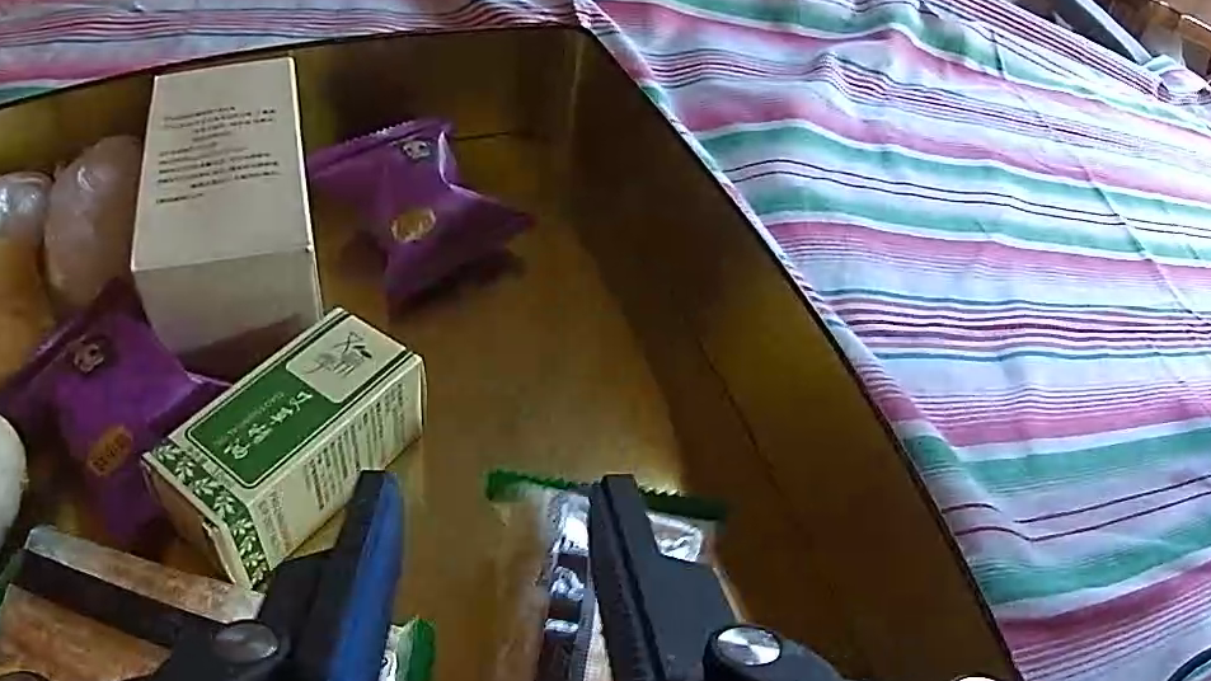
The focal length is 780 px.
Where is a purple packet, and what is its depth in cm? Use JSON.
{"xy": [430, 228], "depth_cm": 24.2}
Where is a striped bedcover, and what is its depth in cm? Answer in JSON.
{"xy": [1043, 244], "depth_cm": 32.2}
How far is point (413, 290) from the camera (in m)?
0.246
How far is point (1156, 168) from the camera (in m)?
0.413
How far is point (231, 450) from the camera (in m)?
0.171
